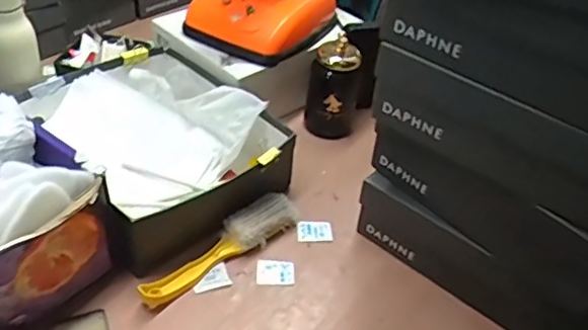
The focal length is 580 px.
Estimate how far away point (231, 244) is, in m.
0.70
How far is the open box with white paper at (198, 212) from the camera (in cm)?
80.0
